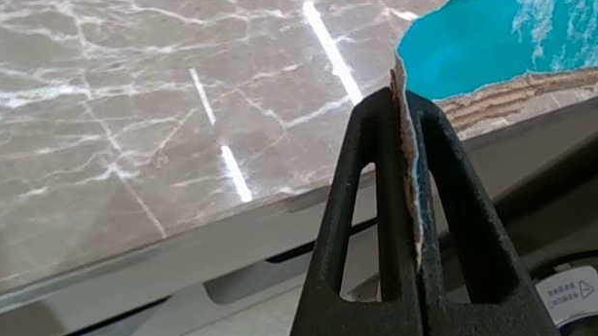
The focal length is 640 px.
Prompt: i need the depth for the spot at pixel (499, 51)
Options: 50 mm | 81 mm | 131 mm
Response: 131 mm

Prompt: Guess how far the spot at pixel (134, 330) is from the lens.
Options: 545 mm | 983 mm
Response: 983 mm

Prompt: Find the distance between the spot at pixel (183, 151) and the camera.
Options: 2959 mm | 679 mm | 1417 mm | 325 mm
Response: 325 mm

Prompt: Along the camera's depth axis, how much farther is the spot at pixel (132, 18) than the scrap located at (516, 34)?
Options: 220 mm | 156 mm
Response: 220 mm

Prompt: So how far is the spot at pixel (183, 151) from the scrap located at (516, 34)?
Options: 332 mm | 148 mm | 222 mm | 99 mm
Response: 222 mm

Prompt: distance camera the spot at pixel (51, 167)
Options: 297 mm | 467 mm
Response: 297 mm

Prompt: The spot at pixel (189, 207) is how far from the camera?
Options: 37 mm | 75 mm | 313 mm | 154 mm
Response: 313 mm

